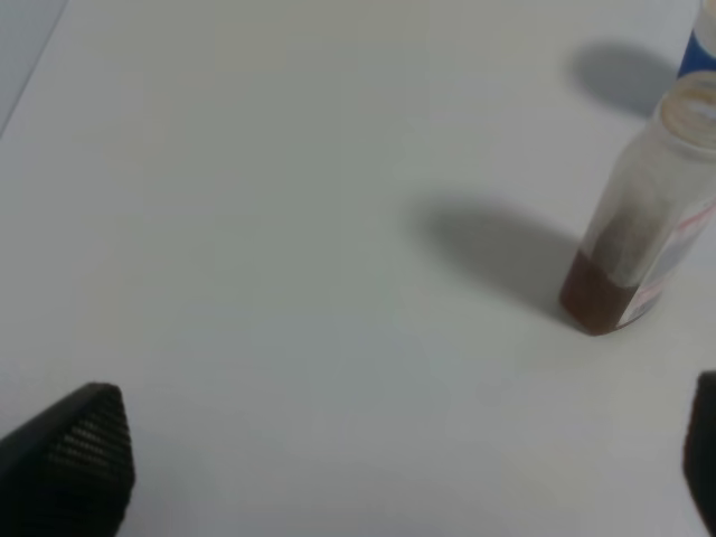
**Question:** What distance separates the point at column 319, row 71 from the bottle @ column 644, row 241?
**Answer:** 307 millimeters

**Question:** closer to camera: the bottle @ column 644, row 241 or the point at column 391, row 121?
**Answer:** the bottle @ column 644, row 241

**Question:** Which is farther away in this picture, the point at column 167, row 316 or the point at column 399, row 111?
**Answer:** the point at column 399, row 111

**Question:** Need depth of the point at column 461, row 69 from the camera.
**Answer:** 542 millimeters

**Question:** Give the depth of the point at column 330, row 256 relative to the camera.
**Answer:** 422 millimeters

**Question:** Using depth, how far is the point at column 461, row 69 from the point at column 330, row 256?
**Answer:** 216 millimeters

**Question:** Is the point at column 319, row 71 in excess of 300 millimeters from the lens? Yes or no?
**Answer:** yes

